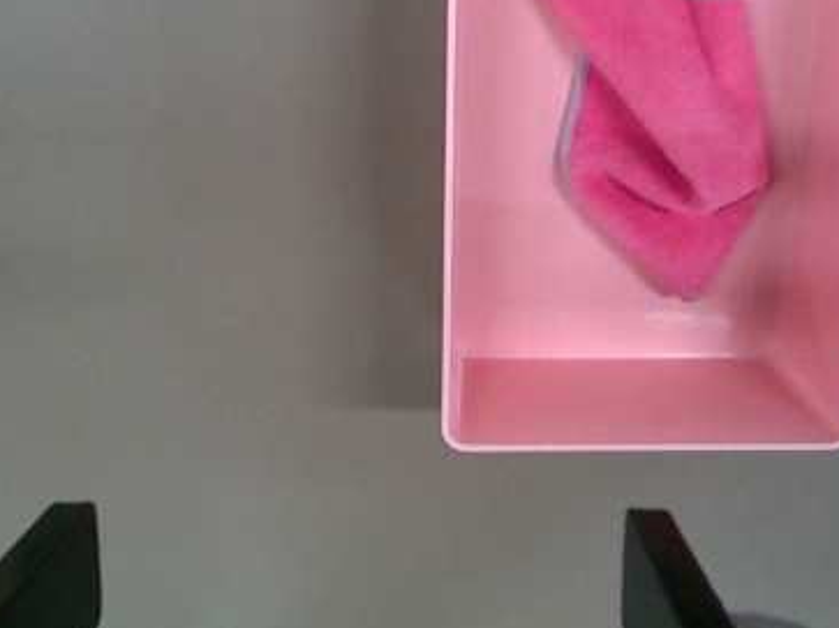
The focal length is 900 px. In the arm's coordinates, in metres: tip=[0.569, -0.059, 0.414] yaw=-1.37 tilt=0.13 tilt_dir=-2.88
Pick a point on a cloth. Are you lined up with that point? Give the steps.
Cloth: at (662, 118)
Where the gripper would land: (399, 137)
Error right in the image ≈ 0.155 m
Error up in the image ≈ 0.016 m
Image right, in the arm's axes = (cos(yaw), sin(yaw)) = (cos(-1.37), sin(-1.37)) = (0.199, -0.980)
Image up, in the arm's axes = (-sin(yaw), cos(yaw)) = (0.980, 0.199)
Move = error right × image right + error up × image up = 0.155 × (0.199, -0.980) + 0.016 × (0.980, 0.199) = (0.047, -0.149) m
Goal = tip + move = (0.569, -0.059) + (0.047, -0.149) = (0.616, -0.208) m
Length of the move = √(0.047² + (-0.149)²) = 0.156 m
Lined up (within 0.02 m)? 0.156 ≥ 0.02, so no
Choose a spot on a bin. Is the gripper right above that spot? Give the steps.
Bin: at (491, 109)
Where the gripper would land: (399, 137)
Error right in the image ≈ 0.058 m
Error up in the image ≈ 0.017 m
Image right, in the arm's axes = (cos(yaw), sin(yaw)) = (cos(-1.37), sin(-1.37)) = (0.199, -0.980)
Image up, in the arm's axes = (-sin(yaw), cos(yaw)) = (0.980, 0.199)
Move = error right × image right + error up × image up = 0.058 × (0.199, -0.980) + 0.017 × (0.980, 0.199) = (0.028, -0.053) m
Goal = tip + move = (0.569, -0.059) + (0.028, -0.053) = (0.597, -0.112) m
Length of the move = √(0.028² + (-0.053)²) = 0.060 m
Lined up (within 0.02 m)? 0.060 ≥ 0.02, so no
